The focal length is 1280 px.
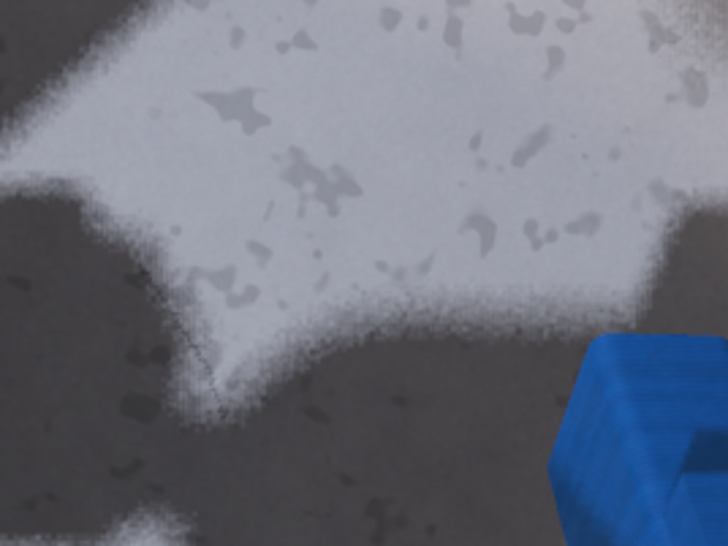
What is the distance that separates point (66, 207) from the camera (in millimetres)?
182

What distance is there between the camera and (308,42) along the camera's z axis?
7.43 inches

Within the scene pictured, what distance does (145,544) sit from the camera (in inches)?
7.29

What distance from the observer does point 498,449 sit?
19.5cm
